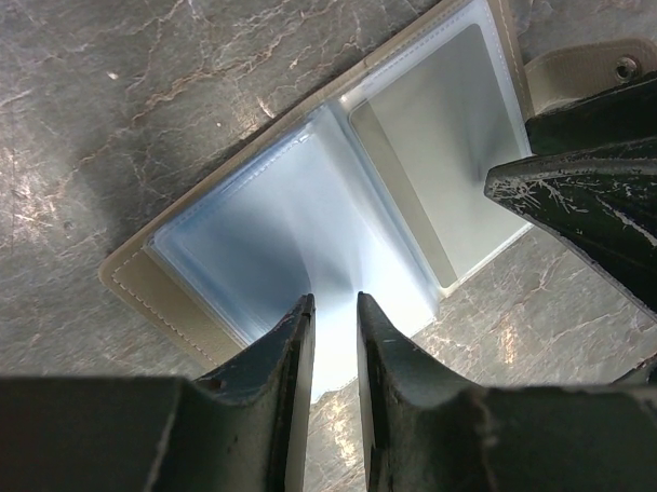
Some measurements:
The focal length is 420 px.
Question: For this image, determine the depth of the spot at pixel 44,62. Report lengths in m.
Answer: Maybe 0.104 meters.

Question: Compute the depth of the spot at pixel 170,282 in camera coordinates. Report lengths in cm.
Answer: The camera is 13.1 centimeters from the spot at pixel 170,282.

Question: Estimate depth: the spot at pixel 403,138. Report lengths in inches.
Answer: The spot at pixel 403,138 sits about 5.7 inches away.

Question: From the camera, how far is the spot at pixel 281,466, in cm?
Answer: Depth: 6.3 centimeters.

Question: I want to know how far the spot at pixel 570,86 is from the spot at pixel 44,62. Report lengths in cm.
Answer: Close to 17.1 centimeters.

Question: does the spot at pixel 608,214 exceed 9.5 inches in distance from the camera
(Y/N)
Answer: N

